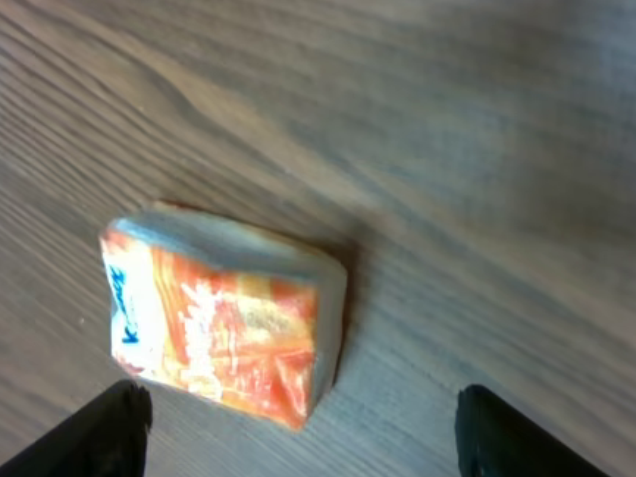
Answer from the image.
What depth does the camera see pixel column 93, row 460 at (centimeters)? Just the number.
7.2
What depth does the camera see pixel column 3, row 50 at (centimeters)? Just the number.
17.7
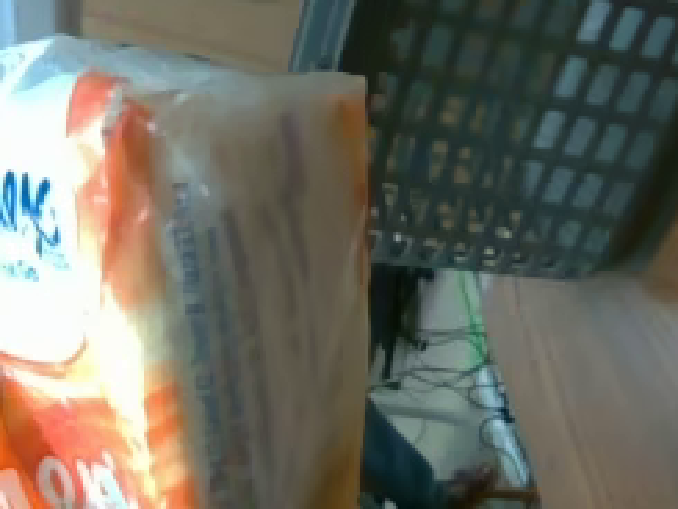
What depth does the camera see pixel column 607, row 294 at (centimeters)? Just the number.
73.0
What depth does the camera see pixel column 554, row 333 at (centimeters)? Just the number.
80.4
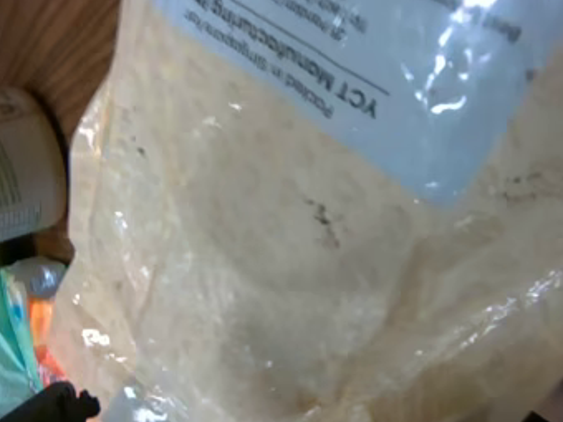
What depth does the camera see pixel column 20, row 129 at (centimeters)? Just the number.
22.3
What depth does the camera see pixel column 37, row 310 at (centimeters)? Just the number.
24.2
